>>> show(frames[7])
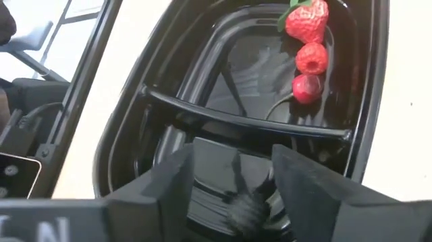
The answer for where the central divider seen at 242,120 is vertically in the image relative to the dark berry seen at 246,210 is up.
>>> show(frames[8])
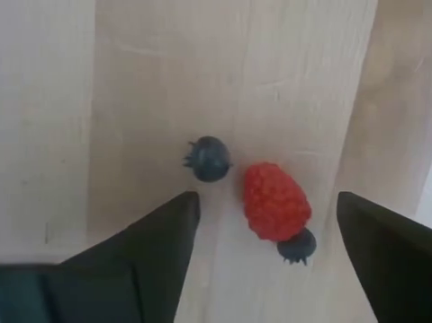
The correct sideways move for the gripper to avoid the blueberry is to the right.
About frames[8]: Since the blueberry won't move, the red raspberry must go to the left in the image to meet it.
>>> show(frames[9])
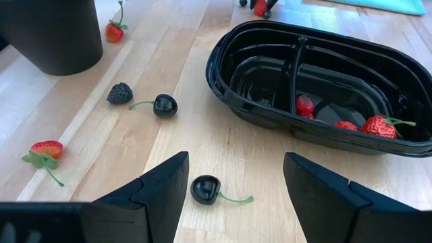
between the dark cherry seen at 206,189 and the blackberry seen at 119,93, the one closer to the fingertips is the dark cherry.
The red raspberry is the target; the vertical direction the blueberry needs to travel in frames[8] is down.
